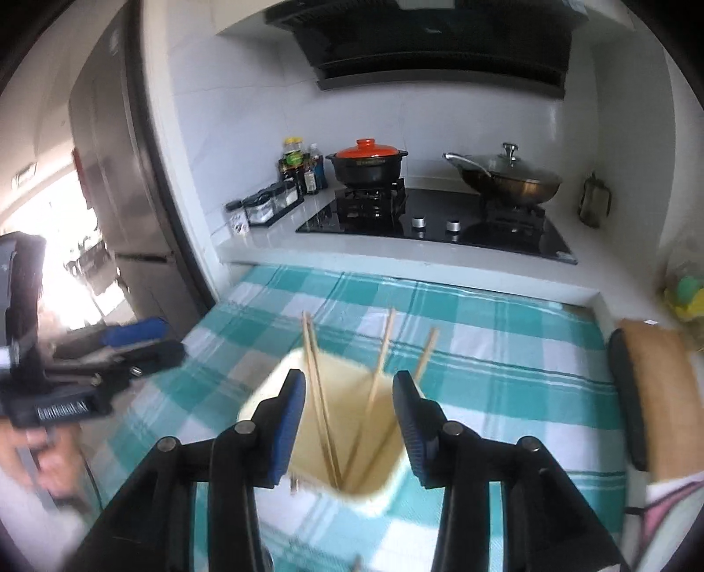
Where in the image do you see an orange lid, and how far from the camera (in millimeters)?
(367,150), 690 millimeters

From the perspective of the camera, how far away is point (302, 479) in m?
0.197

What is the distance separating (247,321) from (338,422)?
13.92 inches

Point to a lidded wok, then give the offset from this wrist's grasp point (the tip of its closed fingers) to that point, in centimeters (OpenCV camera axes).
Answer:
(510, 176), offset (38.9, -34.0, 37.7)

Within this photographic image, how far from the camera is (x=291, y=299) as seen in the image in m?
0.590

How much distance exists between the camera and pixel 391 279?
59.2 centimetres

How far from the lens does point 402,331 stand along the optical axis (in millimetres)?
476

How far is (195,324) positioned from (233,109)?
859 mm

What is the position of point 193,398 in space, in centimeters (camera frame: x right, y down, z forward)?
(-27.2, 16.8, 40.5)

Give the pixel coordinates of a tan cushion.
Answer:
(651, 396)

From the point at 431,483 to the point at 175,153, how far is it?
81.3 centimetres

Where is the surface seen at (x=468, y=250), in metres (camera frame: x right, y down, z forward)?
(0.275, -0.121, 0.561)

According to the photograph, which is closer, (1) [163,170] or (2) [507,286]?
(2) [507,286]

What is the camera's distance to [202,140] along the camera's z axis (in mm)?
603

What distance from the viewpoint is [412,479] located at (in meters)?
0.277

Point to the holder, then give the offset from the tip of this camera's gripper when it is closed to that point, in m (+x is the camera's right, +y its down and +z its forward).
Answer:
[273,383], offset (-0.081, 0.050, 0.148)

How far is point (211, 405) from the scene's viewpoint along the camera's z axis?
394mm

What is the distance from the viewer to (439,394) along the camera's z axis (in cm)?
36.8

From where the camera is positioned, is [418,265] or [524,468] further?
[418,265]

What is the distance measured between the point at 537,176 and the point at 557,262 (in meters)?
0.230

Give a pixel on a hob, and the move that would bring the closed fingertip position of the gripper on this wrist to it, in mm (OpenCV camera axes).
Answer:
(440,220), offset (255, -265, 559)

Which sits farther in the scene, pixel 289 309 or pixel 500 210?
pixel 500 210
